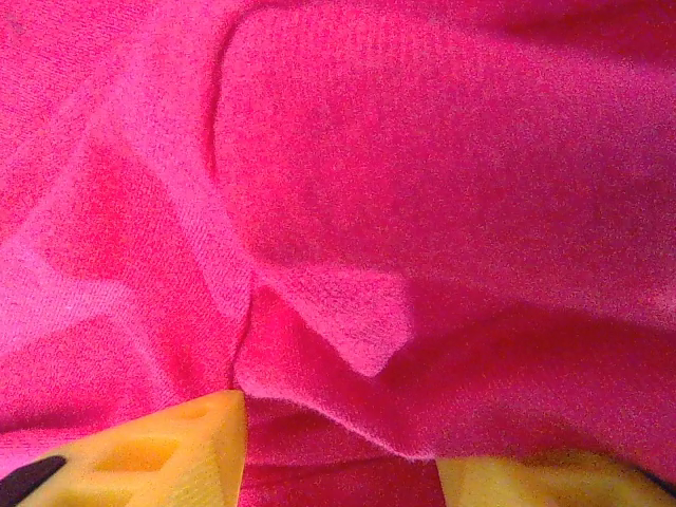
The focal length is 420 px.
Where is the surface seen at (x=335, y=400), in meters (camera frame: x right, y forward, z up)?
(0.000, 0.078, -0.028)

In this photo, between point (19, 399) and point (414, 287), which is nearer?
point (414, 287)

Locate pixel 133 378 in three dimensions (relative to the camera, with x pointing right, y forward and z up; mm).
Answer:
(-47, 98, -29)

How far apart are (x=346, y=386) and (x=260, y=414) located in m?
0.03

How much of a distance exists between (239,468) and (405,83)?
8.2 centimetres

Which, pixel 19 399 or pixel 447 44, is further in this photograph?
pixel 19 399

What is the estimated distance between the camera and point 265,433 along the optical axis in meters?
0.10

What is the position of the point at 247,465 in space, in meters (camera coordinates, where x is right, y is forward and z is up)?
(-0.021, 0.103, -0.052)

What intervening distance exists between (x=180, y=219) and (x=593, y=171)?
7.4 cm

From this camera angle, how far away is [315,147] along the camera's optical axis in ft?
0.22

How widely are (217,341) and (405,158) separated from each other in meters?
0.06

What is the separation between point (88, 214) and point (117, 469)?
0.05 metres

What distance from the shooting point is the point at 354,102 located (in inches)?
2.57

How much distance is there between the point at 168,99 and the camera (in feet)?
0.25

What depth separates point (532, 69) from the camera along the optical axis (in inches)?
2.41

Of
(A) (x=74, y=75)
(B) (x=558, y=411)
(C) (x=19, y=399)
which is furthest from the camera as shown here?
(C) (x=19, y=399)

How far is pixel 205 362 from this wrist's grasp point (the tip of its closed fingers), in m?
0.03

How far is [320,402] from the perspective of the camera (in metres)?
0.08

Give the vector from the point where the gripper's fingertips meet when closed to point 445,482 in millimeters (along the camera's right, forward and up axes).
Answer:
(22, -5, -13)

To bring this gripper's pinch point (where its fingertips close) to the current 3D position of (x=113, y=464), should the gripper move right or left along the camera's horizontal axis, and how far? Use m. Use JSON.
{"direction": "left", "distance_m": 0.038}

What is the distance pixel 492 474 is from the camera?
0.202 feet

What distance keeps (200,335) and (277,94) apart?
0.05 meters

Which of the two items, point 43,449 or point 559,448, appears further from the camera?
point 43,449

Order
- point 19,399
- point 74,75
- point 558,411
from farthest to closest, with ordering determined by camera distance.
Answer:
point 19,399, point 74,75, point 558,411

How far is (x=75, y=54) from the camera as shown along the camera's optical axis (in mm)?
81

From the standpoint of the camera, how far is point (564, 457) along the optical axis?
2.47 inches
